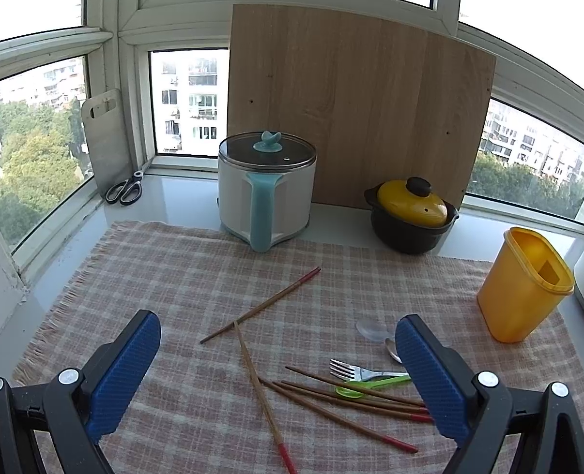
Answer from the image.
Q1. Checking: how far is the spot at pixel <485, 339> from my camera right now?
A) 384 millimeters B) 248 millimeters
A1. A

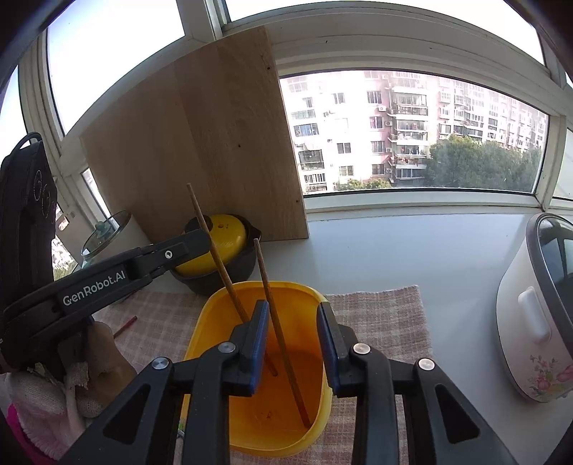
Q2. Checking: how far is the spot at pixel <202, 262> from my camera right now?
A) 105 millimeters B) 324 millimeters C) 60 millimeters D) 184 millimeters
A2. B

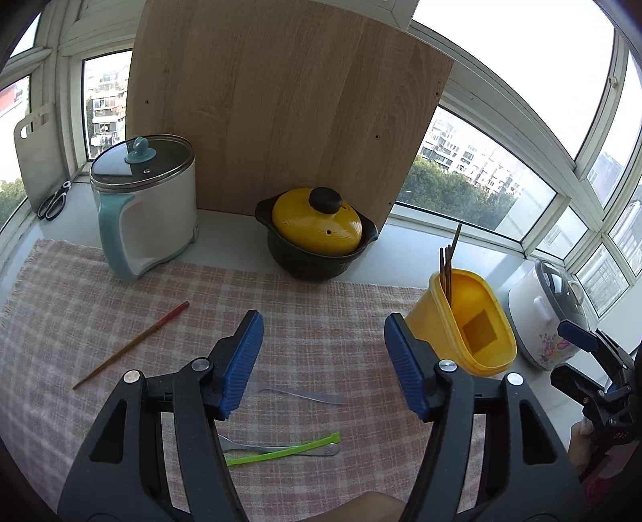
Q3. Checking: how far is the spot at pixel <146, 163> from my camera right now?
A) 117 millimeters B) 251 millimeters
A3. B

